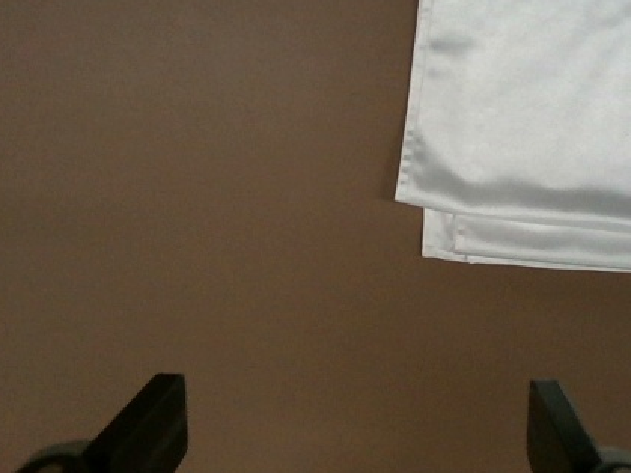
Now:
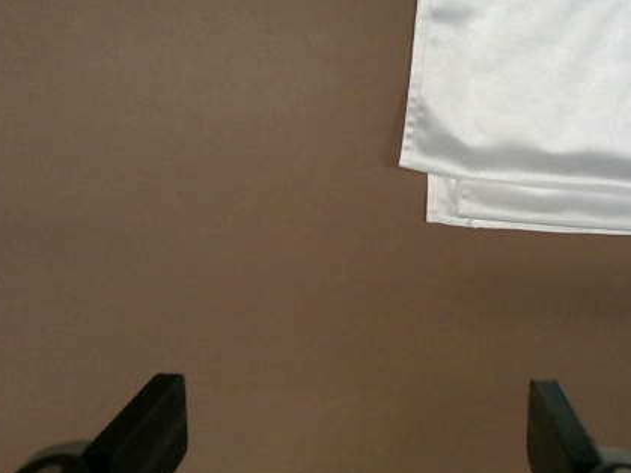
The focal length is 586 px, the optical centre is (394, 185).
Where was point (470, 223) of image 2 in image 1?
[466, 259]
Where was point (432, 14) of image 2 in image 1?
[431, 44]
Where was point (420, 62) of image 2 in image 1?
[418, 93]
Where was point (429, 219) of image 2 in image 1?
[425, 253]
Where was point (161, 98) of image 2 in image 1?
[151, 126]
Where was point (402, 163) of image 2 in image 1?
[398, 197]
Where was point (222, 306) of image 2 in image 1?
[211, 338]
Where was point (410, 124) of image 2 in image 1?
[406, 157]
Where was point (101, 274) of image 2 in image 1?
[88, 304]
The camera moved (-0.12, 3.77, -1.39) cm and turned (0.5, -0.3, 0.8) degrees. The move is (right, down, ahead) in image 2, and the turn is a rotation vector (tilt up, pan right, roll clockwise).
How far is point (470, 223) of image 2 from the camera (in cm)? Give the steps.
Same point in image 1: (466, 259)
Lens distortion: small
Corrected for the turn = (466, 259) rotated by (-0.5, 0.3, -0.8) degrees = (470, 263)
Parallax in y = 263 − 223 = 40 px
Pixels from centre = 263 − 185 = 78 px
Depth = (focal length × move down − pixels from centre × move ahead) ÷ parallax = (586 × 3.77 − 78 × (-1.39)) ÷ 40 = (2209.22 − (-108.42)) ÷ 40 = 2317.64 ÷ 40 = 57.9 cm
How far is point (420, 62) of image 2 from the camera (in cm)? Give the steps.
Same point in image 1: (418, 93)
Lens distortion: small
Corrected for the turn = (418, 93) rotated by (-0.5, 0.3, -0.8) degrees = (420, 98)
Parallax in y = 98 − 62 = 36 px
Pixels from centre = 98 − 185 = -87 px
Depth = (focal length × move down − pixels from centre × move ahead) ÷ parallax = (586 × 3.77 − (-87) × (-1.39)) ÷ 36 = (2209.22 − 120.93) ÷ 36 = 2088.29 ÷ 36 = 58.0 cm
